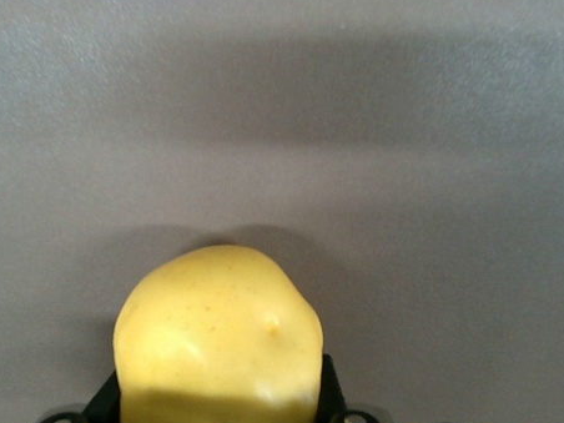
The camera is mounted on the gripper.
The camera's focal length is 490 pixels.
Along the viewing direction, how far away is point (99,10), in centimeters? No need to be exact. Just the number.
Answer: 13
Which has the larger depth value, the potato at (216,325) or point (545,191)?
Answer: point (545,191)
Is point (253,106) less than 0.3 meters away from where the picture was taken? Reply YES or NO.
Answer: YES
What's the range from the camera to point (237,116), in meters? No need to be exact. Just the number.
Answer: 0.14
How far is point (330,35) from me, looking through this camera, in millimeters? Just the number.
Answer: 136
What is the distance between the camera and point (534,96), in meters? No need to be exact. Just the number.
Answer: 0.14
